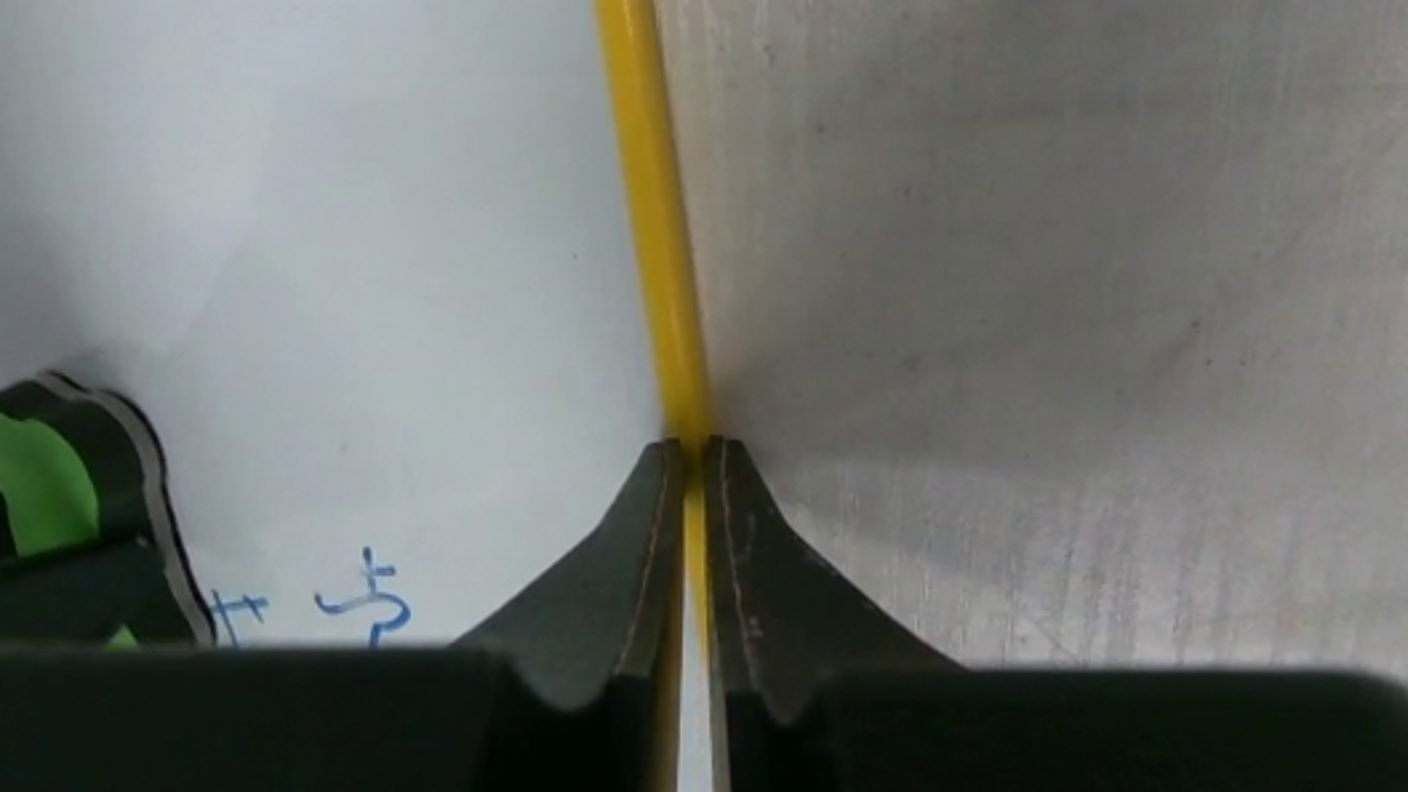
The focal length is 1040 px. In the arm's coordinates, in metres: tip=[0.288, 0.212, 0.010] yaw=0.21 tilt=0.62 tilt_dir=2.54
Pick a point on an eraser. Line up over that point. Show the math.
Eraser: pixel (36, 454)
Going straight down, the gripper lands at: (711, 452)
Error right in the image ≈ -0.143 m
Error up in the image ≈ -0.028 m
Image right, in the arm's axes = (cos(yaw), sin(yaw)) = (cos(0.21), sin(0.21)) = (0.978, 0.208)
Image up, in the arm's axes = (-sin(yaw), cos(yaw)) = (-0.208, 0.978)
Move = error right · image right + error up · image up = -0.143 · (0.978, 0.208) + (-0.028) · (-0.208, 0.978) = (-0.134, -0.057) m
New position = tip + move = (0.288, 0.212) + (-0.134, -0.057) = (0.154, 0.155) m
Distance to move = √((-0.134)² + (-0.057)²) = 0.146 m
Lined up already (within 0.02 m)? 0.146 ≥ 0.02, so no
